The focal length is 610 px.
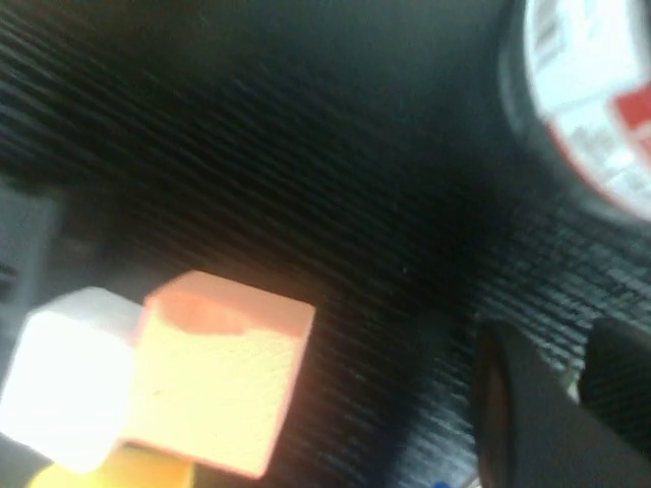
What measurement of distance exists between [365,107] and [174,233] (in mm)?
62

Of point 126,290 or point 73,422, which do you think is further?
point 126,290

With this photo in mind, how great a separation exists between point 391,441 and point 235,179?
0.084 meters

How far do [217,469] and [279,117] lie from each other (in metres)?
0.101

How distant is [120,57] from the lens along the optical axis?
163 millimetres

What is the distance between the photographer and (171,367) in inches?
5.52

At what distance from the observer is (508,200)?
0.521 feet

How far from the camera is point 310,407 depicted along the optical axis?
172mm

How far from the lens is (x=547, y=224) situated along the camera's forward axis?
0.521 feet

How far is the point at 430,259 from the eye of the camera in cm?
16.3

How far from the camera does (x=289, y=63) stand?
0.159m

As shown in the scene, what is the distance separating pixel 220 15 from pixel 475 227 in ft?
0.282

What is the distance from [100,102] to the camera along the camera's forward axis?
0.165 m

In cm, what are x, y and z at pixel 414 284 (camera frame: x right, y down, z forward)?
(2.6, 0.9, 16.4)

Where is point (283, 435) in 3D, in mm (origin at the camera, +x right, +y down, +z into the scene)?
(-10, 52, 173)

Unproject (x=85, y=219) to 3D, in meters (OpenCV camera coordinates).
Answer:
(-0.064, -0.009, 0.169)

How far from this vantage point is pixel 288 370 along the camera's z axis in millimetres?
138

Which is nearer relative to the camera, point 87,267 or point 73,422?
point 73,422

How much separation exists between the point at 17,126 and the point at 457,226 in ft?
0.400

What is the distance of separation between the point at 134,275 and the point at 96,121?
1.68 inches
